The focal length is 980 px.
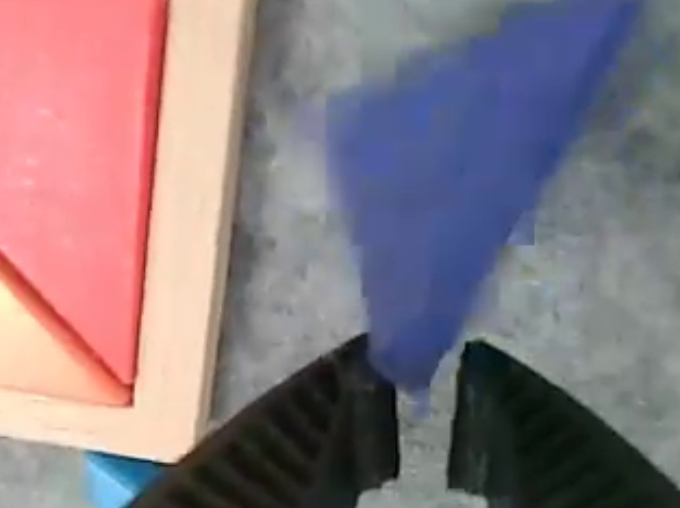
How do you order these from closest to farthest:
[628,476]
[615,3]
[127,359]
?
[628,476] < [615,3] < [127,359]

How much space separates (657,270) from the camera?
0.149 meters

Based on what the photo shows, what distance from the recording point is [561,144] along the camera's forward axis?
0.140m

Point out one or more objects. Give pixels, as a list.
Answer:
- dark blue triangle (466,155)

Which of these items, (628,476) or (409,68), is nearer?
(628,476)

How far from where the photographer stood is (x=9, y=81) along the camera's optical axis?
5.42 inches

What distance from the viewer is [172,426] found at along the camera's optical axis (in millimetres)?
161

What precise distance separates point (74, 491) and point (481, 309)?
3.08 inches

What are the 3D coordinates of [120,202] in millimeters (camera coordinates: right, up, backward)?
(-31, 7, -144)

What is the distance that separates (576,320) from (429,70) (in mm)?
47

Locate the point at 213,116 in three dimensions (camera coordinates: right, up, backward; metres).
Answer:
(-0.017, 0.019, -0.137)

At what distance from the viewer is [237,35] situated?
5.20 inches

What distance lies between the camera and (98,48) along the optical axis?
134 mm

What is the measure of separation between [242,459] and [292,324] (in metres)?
0.061

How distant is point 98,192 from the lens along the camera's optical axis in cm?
14.3

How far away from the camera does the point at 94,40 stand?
0.134m

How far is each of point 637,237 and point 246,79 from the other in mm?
63

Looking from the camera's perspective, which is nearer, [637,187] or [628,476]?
[628,476]
